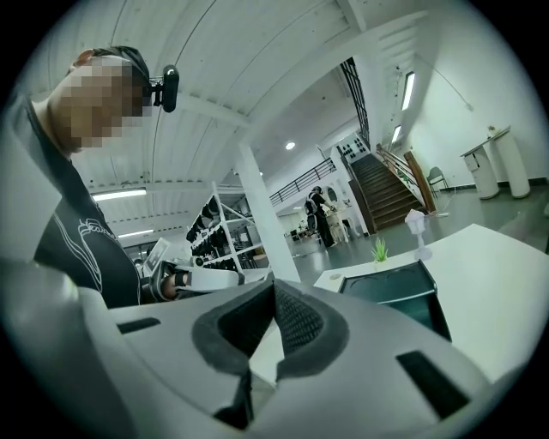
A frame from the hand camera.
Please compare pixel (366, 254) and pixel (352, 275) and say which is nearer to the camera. Looks like pixel (352, 275).
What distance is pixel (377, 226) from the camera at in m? Pixel (377, 226) sits about 2.4 m away.
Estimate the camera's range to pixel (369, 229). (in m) It's 2.4 m away.
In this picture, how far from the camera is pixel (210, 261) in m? 1.9 m from the camera.
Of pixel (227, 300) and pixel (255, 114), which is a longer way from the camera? Pixel (255, 114), by depth.
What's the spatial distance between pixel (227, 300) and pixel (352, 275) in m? Around 0.6 m.
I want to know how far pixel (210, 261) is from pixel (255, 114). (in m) 2.3 m
